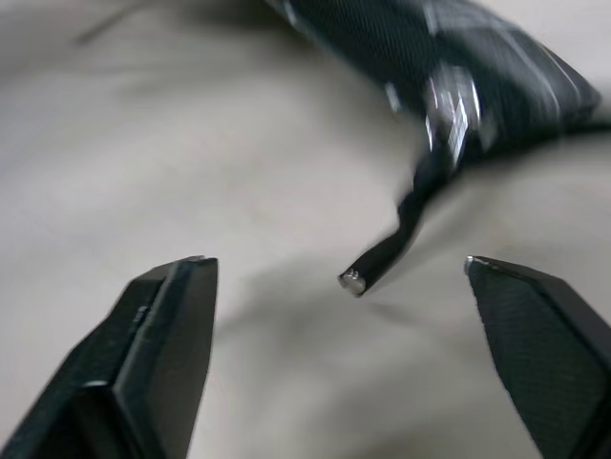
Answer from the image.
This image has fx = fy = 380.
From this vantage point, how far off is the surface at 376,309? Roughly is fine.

I'd say 12 cm.

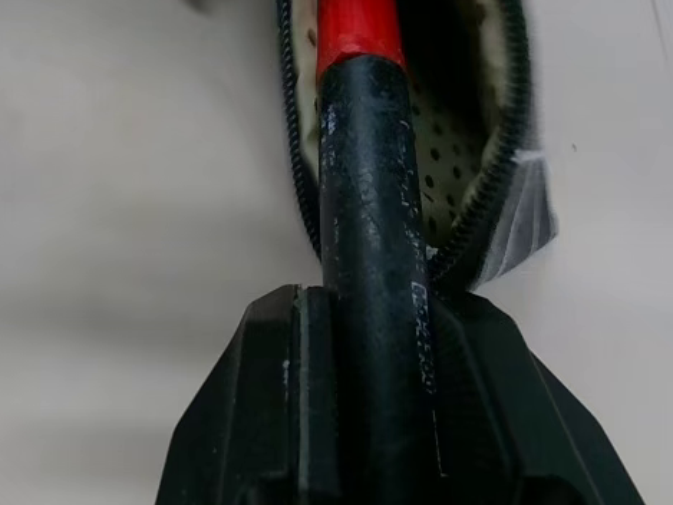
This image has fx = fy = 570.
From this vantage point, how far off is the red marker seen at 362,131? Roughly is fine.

I'd say 9 cm.

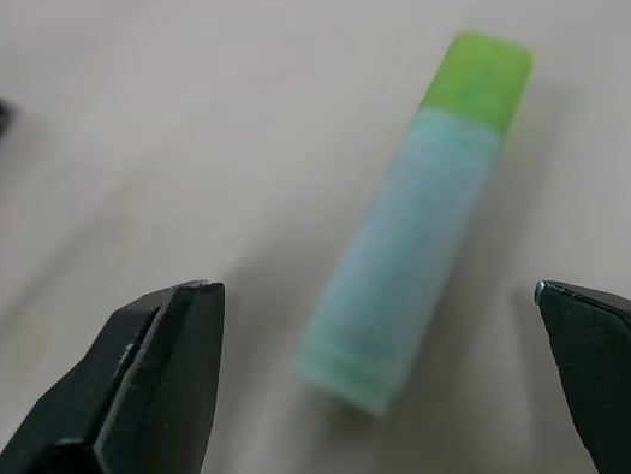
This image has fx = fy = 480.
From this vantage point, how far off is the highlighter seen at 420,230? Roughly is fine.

I'd say 11 cm.

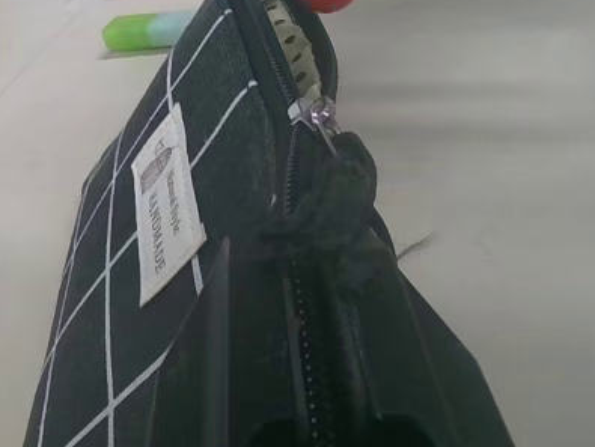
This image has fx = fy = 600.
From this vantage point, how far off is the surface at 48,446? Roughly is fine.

I'd say 14 cm.

